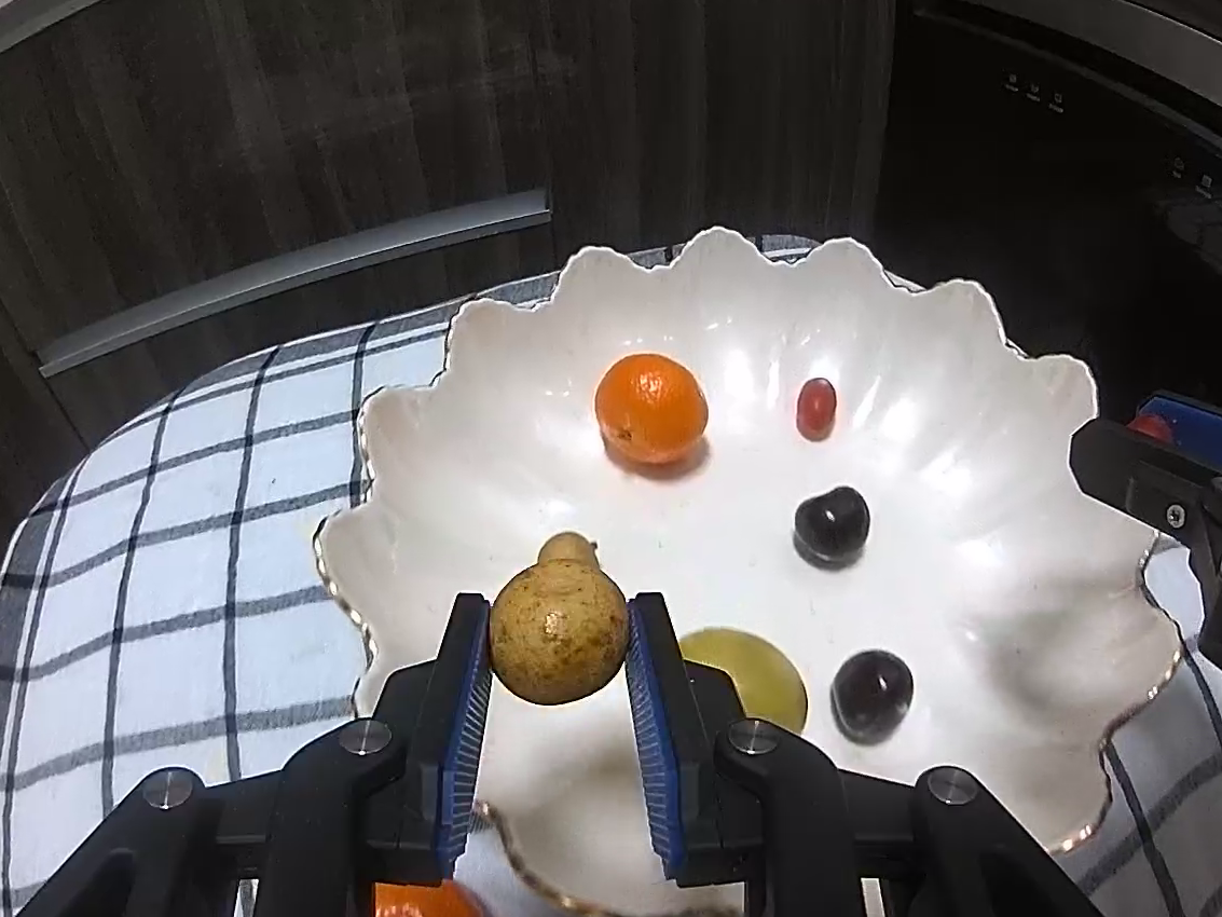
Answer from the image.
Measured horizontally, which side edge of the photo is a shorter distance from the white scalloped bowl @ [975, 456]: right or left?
Right

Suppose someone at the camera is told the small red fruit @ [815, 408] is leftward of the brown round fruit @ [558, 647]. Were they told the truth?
No

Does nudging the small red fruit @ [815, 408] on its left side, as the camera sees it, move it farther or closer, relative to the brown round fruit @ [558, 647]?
Farther

